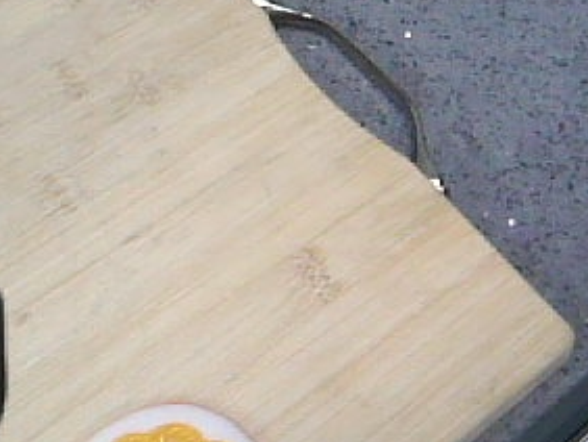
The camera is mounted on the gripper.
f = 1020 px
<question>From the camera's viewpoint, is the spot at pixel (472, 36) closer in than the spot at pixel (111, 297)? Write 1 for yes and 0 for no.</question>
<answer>0</answer>
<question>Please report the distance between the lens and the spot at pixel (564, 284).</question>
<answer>About 0.322 meters.</answer>
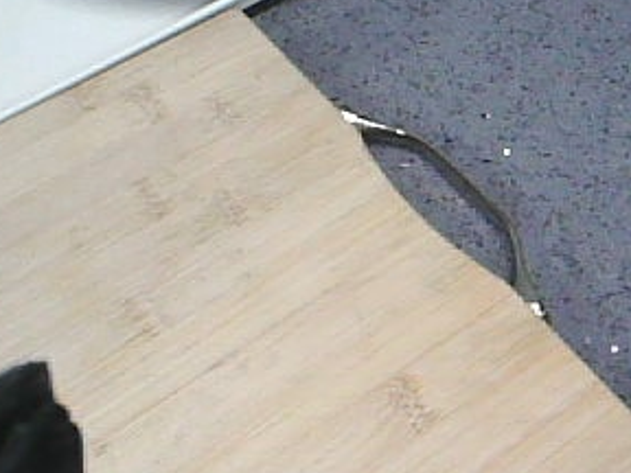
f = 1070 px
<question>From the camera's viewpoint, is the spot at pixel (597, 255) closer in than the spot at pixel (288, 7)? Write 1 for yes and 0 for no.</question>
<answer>1</answer>
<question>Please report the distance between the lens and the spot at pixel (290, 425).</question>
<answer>About 0.308 meters.</answer>
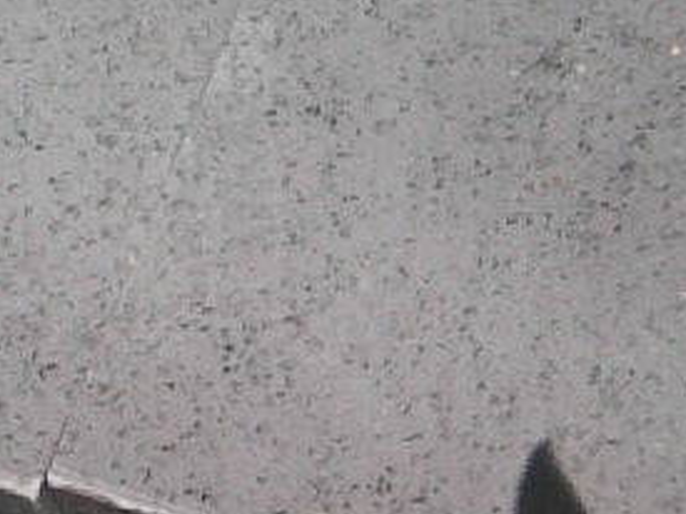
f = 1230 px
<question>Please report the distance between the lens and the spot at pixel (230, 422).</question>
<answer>About 0.276 meters.</answer>
